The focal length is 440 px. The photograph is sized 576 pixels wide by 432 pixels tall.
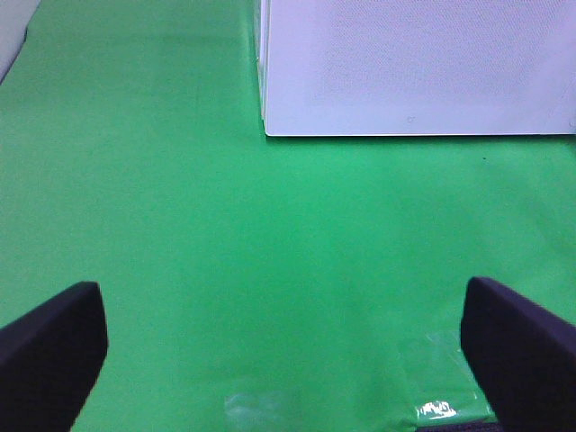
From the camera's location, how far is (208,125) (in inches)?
20.77

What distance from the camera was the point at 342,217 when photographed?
446mm

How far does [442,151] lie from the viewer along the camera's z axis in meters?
0.517

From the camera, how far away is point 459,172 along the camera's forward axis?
0.497m

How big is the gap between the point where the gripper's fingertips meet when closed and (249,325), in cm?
25.7

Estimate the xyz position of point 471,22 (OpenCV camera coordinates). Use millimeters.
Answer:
(170, -161, 414)

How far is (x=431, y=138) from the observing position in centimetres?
53.2

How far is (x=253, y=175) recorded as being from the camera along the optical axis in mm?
477

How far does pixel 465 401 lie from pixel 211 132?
1.205 feet

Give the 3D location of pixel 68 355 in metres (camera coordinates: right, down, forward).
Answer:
(-0.049, 0.036, 0.101)

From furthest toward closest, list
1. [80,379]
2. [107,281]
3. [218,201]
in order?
[218,201]
[107,281]
[80,379]

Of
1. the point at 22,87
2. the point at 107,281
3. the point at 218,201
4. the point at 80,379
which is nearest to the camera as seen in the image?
the point at 80,379

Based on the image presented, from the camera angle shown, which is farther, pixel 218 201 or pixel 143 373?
pixel 218 201

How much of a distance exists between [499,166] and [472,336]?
1.445 ft

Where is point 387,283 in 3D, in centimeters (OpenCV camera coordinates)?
(9.1, 7.8, 39.9)

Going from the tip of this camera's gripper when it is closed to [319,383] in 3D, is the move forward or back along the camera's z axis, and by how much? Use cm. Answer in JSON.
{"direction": "forward", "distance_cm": 21.7}

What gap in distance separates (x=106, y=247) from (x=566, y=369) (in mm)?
390

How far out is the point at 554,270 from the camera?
0.419 metres

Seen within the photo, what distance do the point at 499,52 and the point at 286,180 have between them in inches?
9.65

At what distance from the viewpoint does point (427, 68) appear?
44.8cm

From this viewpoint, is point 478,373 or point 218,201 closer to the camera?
point 478,373

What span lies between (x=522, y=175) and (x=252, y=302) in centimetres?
33.4

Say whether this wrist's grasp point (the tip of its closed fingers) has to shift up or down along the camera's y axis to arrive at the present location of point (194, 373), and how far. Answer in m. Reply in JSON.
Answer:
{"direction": "down", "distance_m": 0.102}

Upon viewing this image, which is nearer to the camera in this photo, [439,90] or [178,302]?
[178,302]

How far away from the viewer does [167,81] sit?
1.903 ft

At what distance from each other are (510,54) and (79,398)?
0.471 metres

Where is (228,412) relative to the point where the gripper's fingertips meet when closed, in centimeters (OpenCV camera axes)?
(-4.2, 12.3, 20.0)
